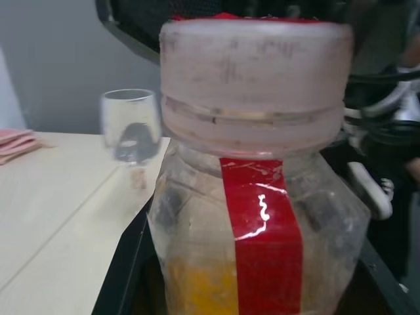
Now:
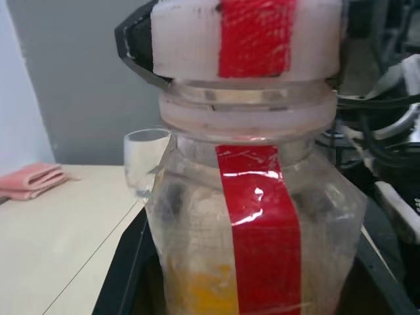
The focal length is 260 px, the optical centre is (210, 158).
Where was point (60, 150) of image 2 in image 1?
[31, 116]
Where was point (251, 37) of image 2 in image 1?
moved
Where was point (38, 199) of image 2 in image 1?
[6, 165]
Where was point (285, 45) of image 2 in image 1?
moved
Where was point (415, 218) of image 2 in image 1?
[381, 196]
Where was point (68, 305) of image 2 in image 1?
[40, 267]
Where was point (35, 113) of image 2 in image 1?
[2, 74]
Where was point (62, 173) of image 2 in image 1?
[34, 139]
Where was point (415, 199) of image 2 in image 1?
[382, 179]
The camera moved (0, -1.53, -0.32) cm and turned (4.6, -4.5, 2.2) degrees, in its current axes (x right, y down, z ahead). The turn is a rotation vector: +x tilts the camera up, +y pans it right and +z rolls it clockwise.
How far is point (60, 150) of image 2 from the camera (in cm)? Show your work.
Same point in image 1: (31, 116)
Lens distortion: small
Corrected for the turn = (31, 116) rotated by (-4.6, 4.5, -2.2) degrees = (60, 145)
Disparity in y = 145 - 150 = -5 px, too small to triangulate
Estimated depth ≈ 74.9 cm
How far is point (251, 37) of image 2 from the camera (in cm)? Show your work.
Same point in image 1: it moved, so can't triangulate
Estimated depth ≈ 5.6 cm
